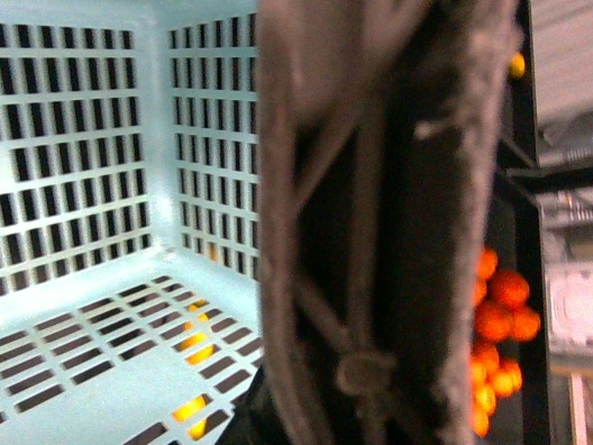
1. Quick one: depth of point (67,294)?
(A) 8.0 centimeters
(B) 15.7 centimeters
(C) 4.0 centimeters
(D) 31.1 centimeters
D
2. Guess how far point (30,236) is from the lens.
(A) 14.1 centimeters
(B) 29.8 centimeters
B
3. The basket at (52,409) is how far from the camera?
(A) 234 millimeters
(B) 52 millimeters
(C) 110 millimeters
A
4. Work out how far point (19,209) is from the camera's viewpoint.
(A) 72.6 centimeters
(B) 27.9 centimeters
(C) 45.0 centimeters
B
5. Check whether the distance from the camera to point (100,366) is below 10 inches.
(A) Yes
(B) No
B
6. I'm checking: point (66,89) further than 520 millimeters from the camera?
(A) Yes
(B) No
B
